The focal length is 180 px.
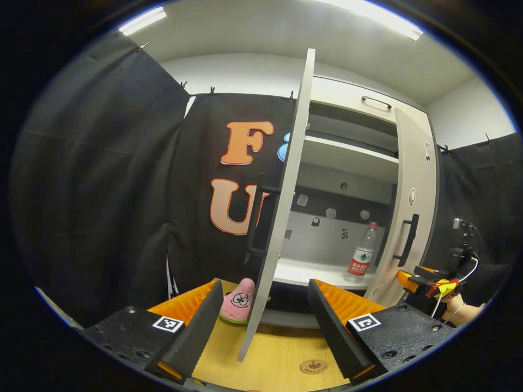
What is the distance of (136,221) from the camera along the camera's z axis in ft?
2.269

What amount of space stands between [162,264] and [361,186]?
114.9cm

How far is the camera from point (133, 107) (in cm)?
56.9

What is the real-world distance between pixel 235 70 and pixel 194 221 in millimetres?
1326

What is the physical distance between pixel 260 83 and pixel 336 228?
1.150 meters

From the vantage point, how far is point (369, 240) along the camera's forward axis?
44.1 centimetres

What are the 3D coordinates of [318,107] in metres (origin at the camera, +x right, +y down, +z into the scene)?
(0.195, -0.351, 0.511)

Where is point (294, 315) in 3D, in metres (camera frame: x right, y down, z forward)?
(0.117, 0.488, 0.476)

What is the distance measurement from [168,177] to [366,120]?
1.000 m

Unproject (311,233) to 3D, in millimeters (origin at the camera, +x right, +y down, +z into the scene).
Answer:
(217, 184, 720)

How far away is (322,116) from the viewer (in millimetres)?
571

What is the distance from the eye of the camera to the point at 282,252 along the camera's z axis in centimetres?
73.3

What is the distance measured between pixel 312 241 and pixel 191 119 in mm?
1084

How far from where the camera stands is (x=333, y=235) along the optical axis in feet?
2.308

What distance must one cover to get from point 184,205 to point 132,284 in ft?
1.983

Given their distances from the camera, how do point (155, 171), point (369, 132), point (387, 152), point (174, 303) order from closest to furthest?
point (174, 303)
point (369, 132)
point (387, 152)
point (155, 171)

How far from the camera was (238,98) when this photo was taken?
100.2cm

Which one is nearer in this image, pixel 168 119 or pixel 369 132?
pixel 369 132

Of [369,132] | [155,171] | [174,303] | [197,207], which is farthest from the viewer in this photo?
[197,207]

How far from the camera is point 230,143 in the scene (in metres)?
0.953

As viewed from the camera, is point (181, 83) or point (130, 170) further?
point (181, 83)

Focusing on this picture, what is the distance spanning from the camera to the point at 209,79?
106.5cm

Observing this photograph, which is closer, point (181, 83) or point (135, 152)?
point (135, 152)
